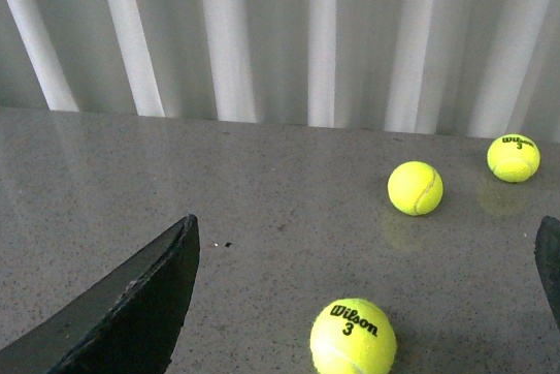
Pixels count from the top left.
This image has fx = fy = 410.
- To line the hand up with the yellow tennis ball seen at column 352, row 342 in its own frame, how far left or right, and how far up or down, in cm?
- Shift 1.0 cm to the right and 20.9 cm down.
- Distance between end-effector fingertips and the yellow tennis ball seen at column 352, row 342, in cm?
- Something like 23.8 cm.
